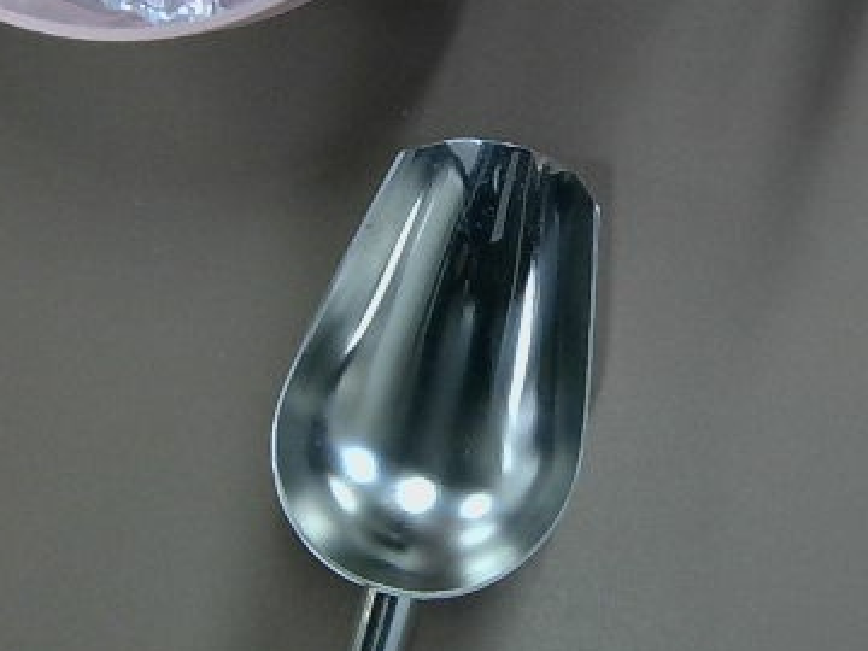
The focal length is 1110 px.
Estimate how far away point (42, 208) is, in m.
0.396
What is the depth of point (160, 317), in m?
0.396
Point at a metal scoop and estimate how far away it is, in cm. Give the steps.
Location: (430, 420)
Endpoints: (277, 406), (547, 536)
Size in the image = √((547 − 277)² + (536 − 406)²) = 300 px
Physical size ≈ 9.6 cm
Depth = focal length × physical size ÷ size in the image = 1110 × 9.6 ÷ 300 = 35.5 cm
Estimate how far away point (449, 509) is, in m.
0.368
